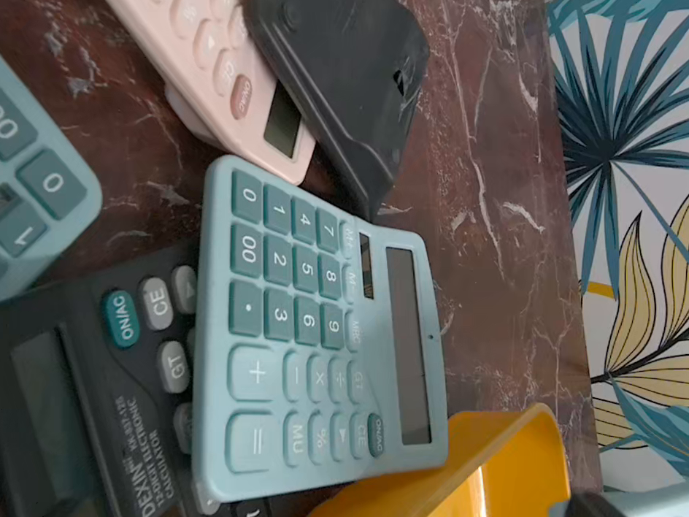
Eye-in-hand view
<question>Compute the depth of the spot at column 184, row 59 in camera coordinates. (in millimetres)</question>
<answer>164 mm</answer>
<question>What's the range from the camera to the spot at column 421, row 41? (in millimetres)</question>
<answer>296 mm</answer>
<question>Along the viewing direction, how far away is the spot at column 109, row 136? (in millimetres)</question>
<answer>183 mm</answer>
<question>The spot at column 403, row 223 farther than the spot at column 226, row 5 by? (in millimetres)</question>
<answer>163 mm</answer>
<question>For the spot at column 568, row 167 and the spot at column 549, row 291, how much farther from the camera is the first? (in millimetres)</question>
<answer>181 mm</answer>
